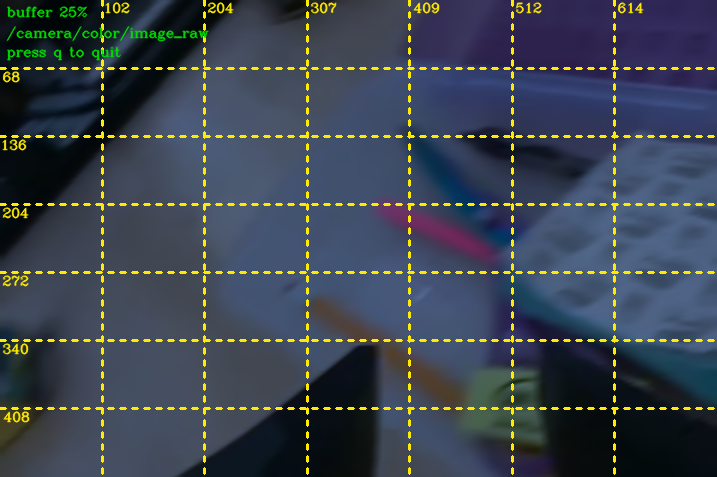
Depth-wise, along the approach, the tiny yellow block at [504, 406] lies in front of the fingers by 1.6 inches.
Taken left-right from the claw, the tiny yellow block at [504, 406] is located 0.7 inches right.
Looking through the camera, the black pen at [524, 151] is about 9.1 inches away.
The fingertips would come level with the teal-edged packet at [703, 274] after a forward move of 1.6 inches.
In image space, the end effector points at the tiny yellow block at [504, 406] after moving down.
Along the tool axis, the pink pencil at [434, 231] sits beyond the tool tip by 5.1 inches.
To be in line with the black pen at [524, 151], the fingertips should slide 1.5 inches right.
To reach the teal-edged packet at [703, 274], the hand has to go right.
